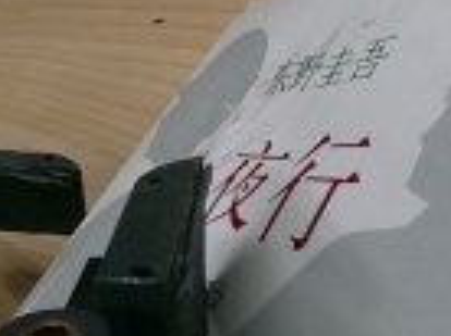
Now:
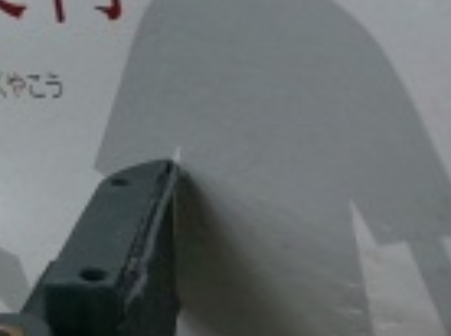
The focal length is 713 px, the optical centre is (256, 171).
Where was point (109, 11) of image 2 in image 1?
moved
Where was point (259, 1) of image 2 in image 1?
moved
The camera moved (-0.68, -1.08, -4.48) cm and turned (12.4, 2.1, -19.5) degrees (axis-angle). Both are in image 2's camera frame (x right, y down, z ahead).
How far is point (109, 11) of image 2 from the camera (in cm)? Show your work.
Match in image 1: it moved, so can't triangulate
Depth by eye ≈ 10.4 cm
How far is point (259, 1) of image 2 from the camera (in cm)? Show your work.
Match in image 1: it moved, so can't triangulate
Depth by eye ≈ 9.0 cm
